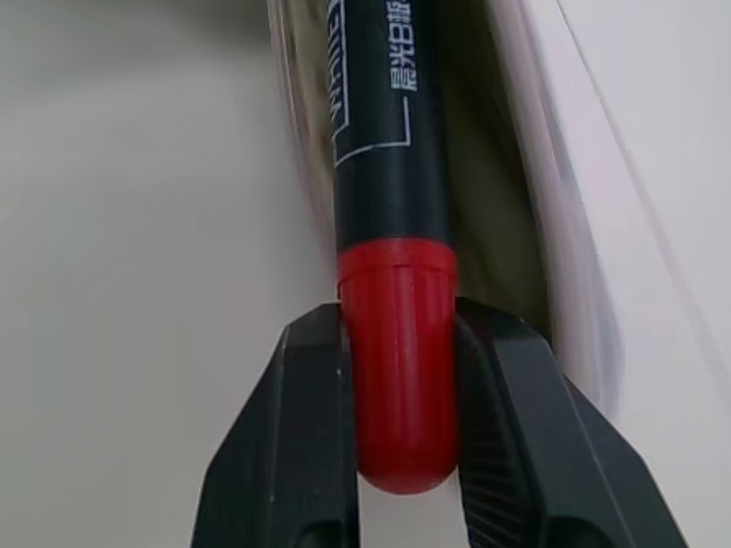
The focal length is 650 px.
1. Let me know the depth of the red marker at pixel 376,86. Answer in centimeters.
10.1
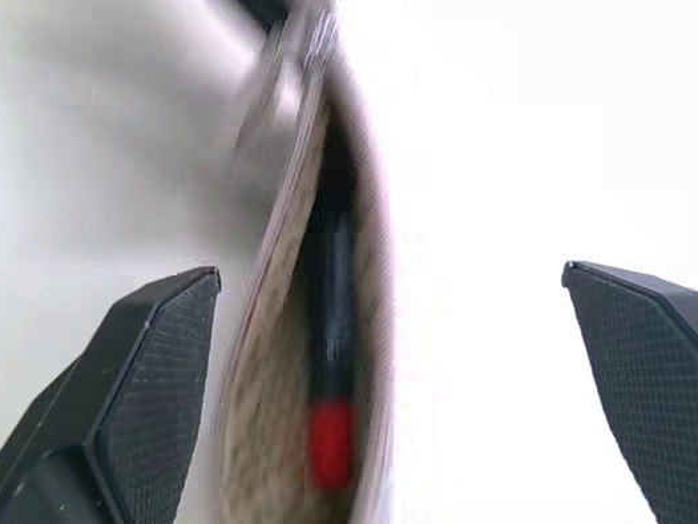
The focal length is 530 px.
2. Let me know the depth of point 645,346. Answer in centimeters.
7.7
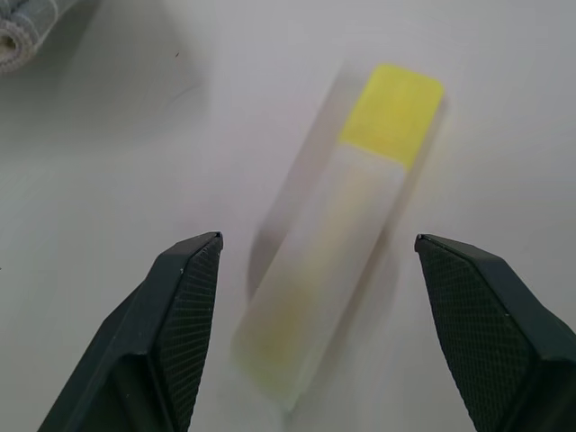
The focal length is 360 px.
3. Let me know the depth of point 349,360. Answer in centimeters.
10.7
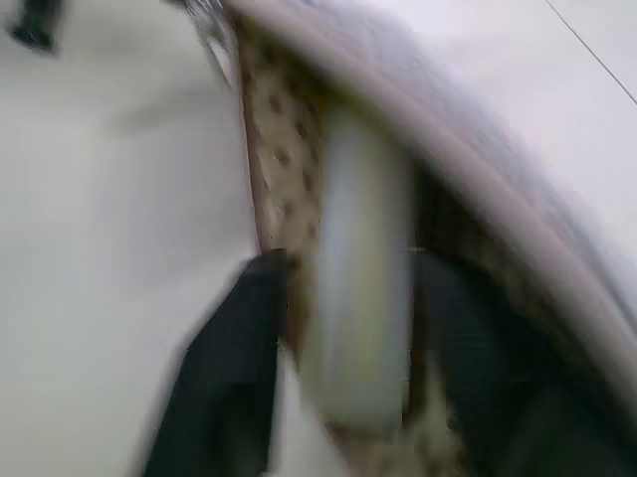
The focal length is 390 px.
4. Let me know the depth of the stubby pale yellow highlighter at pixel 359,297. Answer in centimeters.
10.3
